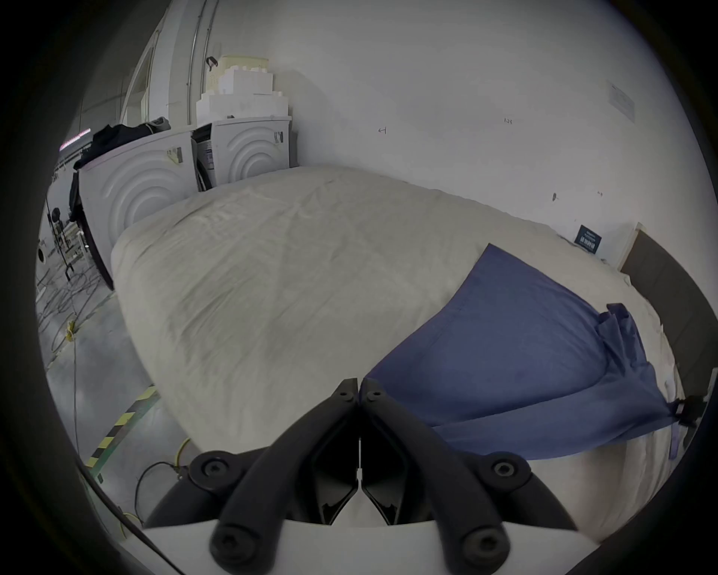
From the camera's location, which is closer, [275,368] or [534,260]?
[275,368]

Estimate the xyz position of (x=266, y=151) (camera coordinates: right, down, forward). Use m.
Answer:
(-0.547, -0.800, 0.992)

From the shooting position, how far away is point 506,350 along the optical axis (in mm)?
227

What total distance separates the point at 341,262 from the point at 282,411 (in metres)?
0.24

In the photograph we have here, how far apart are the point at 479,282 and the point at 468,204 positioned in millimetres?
604

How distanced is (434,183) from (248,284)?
106.2 cm

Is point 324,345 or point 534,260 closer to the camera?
point 324,345

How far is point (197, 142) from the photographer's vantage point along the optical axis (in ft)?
2.28

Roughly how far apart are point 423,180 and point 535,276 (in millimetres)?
862

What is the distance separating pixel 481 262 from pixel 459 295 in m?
0.14

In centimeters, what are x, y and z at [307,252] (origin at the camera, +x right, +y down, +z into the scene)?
(-9.3, -6.4, 36.4)

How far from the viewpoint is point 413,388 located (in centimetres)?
19.0

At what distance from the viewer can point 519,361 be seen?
0.705 ft

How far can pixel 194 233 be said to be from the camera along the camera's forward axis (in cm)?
40.8

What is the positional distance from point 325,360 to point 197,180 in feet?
3.54

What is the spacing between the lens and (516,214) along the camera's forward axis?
2.809ft

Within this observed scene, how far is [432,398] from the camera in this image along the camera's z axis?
0.18 meters

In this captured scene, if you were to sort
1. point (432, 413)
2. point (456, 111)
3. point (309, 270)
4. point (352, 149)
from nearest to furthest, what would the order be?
1. point (432, 413)
2. point (309, 270)
3. point (456, 111)
4. point (352, 149)

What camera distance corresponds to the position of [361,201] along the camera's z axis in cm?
59.5

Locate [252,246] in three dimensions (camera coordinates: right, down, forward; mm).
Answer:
(-205, -79, 368)

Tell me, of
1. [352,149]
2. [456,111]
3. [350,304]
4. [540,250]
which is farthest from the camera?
[352,149]

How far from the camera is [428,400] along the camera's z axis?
0.593 ft

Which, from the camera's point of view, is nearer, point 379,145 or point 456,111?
point 456,111
